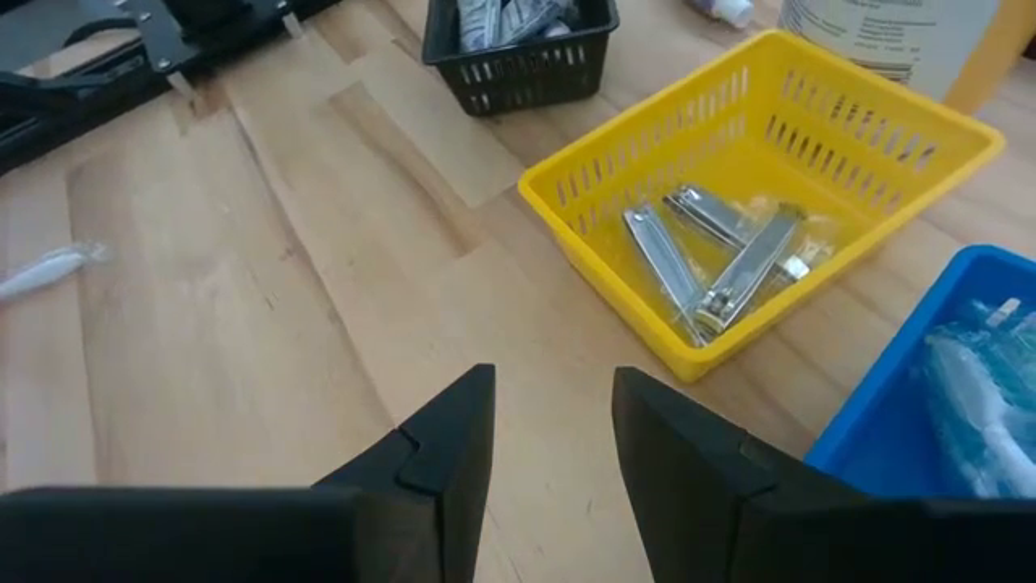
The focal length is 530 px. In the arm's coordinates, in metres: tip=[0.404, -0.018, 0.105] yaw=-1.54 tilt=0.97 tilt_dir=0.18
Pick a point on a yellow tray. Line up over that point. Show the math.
Yellow tray: pixel (907, 154)
Going straight down, the gripper lands at: (606, 508)
Error right in the picture ≈ 0.144 m
Error up in the picture ≈ 0.129 m
Picture right, in the arm's axes = (cos(yaw), sin(yaw)) = (cos(-1.54), sin(-1.54)) = (0.031, -1.000)
Picture up, in the arm's axes = (-sin(yaw), cos(yaw)) = (1.000, 0.031)
Move = error right × picture right + error up × picture up = 0.144 × (0.031, -1.000) + 0.129 × (1.000, 0.031) = (0.133, -0.140) m
Target = tip + move = (0.404, -0.018) + (0.133, -0.140) = (0.537, -0.158) m
Distance to move = √(0.133² + (-0.140)²) = 0.193 m
Lined up before moving (within 0.02 m)? 0.193 ≥ 0.02, so no
